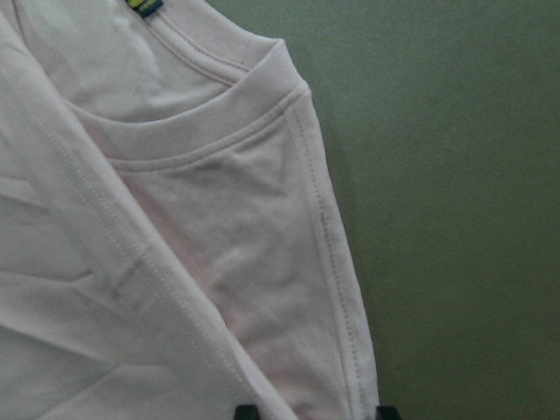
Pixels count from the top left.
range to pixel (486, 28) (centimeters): 15.2
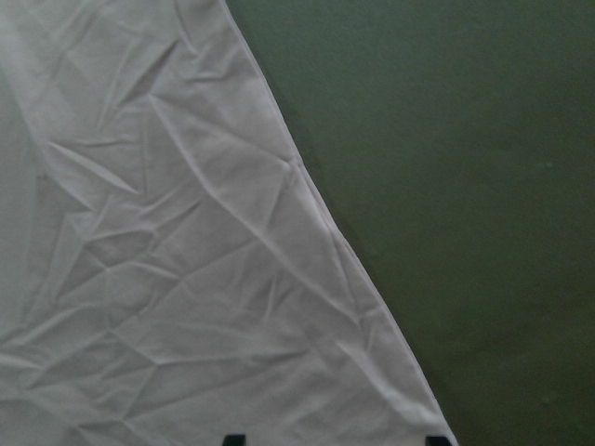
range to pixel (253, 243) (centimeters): 18.9
